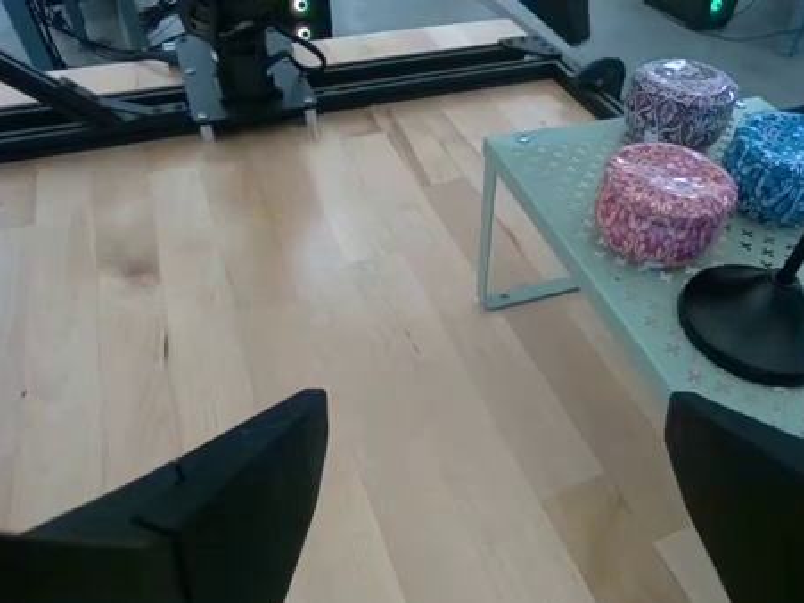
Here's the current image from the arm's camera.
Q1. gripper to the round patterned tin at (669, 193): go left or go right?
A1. Right.

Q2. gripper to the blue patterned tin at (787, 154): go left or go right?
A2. Right.

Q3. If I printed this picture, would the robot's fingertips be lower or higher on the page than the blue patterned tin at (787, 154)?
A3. Lower.

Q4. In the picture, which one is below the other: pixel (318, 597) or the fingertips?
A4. Pixel (318, 597).

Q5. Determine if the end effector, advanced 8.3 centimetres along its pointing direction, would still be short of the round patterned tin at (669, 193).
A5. Yes.

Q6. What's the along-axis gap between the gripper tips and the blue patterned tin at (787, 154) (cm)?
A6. Roughly 20.6 centimetres.

